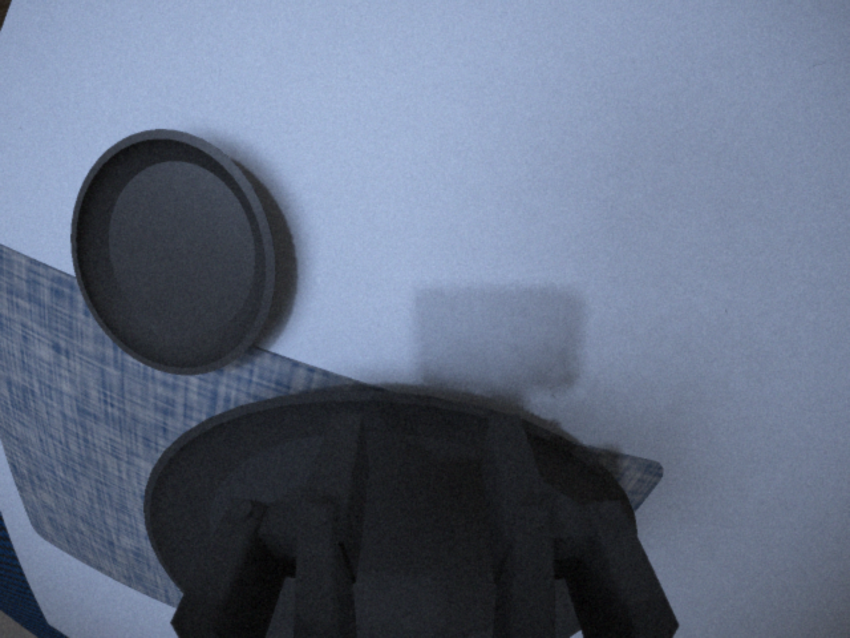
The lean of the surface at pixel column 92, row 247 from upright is 38°.
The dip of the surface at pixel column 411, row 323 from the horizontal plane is 0°.
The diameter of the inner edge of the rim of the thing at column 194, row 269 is 8.0 centimeters.
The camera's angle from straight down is 22°.
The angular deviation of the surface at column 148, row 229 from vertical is 90°.
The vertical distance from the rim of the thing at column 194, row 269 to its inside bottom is 1.1 centimeters.
